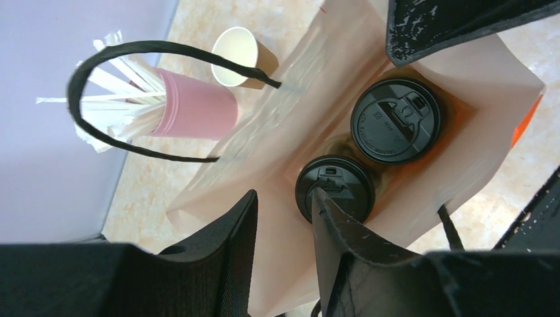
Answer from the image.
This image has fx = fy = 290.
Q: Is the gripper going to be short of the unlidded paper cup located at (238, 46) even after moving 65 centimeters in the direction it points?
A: no
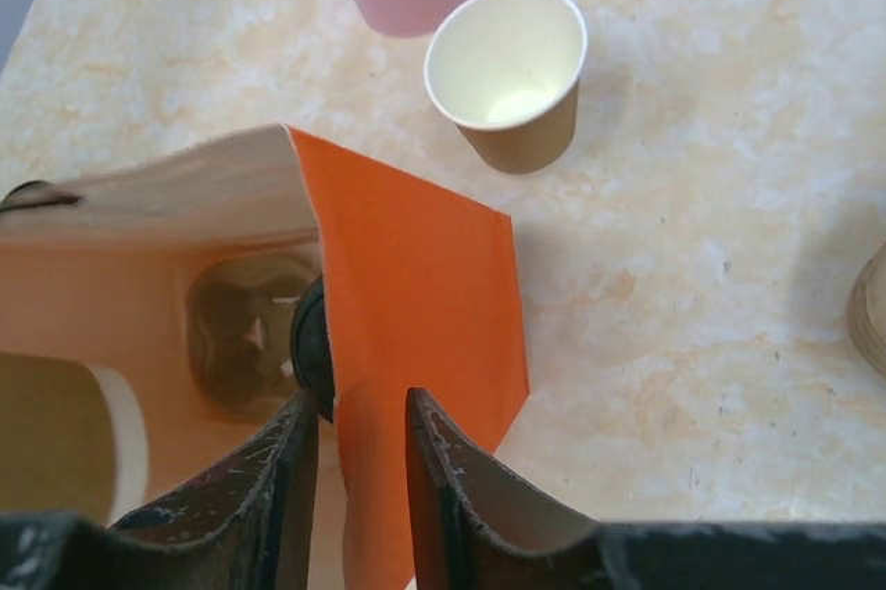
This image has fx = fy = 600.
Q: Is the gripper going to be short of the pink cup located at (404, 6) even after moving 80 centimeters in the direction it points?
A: no
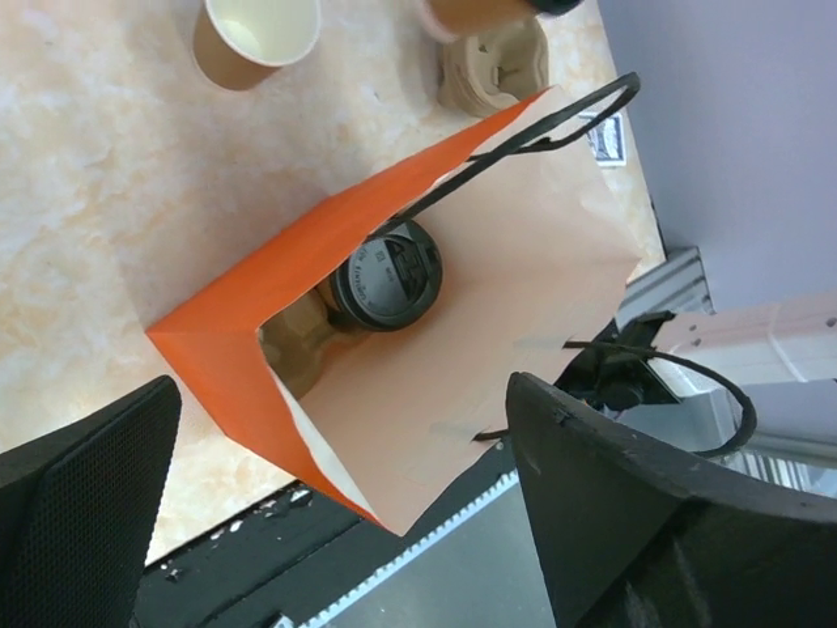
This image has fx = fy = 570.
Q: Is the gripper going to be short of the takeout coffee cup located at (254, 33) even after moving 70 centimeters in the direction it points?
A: no
